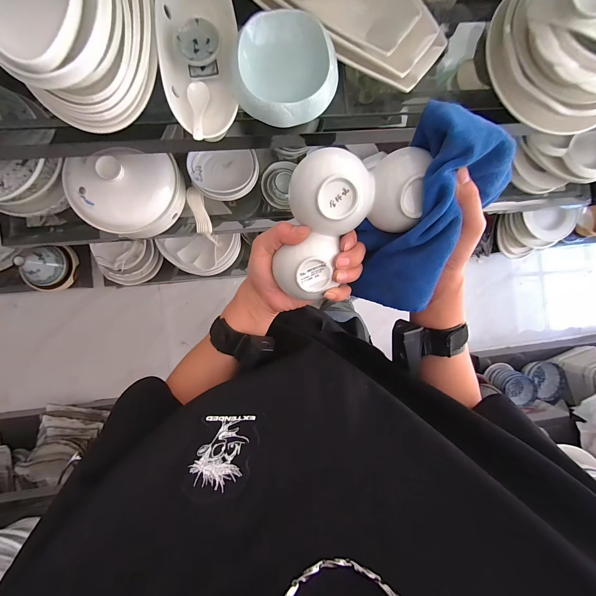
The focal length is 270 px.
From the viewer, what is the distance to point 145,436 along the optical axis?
0.747 feet

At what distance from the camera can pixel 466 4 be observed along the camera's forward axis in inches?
33.98

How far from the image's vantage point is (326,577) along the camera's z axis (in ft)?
0.50

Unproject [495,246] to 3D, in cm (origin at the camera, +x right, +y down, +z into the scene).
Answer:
(109.5, -28.7, 151.4)

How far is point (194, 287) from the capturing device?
4.955ft

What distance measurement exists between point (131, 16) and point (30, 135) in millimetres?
368

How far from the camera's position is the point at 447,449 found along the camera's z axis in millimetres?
218

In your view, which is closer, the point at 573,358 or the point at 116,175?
the point at 116,175

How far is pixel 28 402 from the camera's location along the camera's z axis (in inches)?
56.27

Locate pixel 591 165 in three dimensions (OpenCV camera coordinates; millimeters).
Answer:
(981, -443, 913)

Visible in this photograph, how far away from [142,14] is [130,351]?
147.5cm

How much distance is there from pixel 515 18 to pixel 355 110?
32.0 cm

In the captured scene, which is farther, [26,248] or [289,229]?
[26,248]

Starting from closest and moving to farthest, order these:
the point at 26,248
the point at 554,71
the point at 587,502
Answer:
the point at 587,502
the point at 554,71
the point at 26,248

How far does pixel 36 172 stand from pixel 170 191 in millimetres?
306

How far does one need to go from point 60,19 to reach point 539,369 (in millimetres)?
2102

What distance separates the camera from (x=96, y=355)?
144.5 centimetres

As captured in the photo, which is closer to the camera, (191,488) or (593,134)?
(191,488)

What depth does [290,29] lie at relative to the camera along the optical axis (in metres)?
0.46

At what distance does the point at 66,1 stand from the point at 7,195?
53.3cm

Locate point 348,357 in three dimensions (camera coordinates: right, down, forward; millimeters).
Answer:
(80, 95, 436)

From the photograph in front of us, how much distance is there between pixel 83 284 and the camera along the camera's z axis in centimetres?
136.4

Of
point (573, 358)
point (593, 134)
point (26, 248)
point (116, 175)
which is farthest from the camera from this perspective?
point (573, 358)
